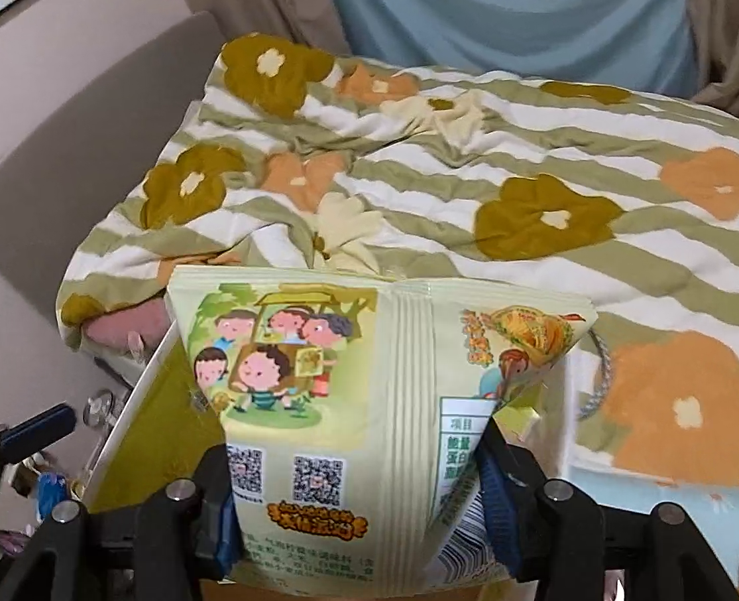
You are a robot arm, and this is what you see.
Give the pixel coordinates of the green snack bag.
336,386
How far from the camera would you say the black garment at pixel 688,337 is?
No black garment in view, so I can't say.
